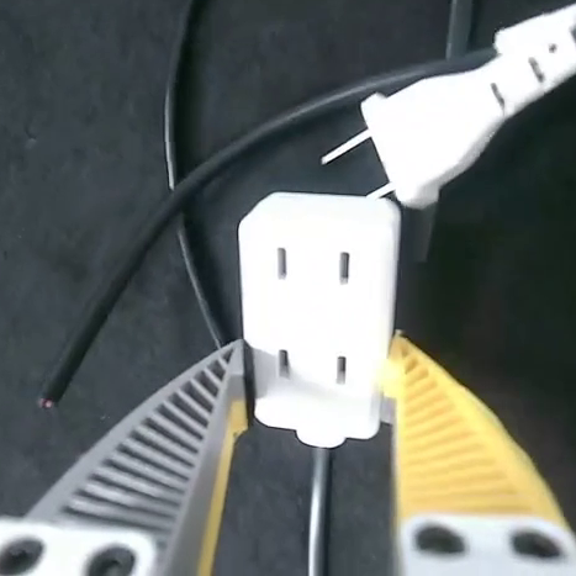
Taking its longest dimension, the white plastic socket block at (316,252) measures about 0.052 m.
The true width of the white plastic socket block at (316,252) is 0.029 m.
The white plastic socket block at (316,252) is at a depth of 0.103 m.
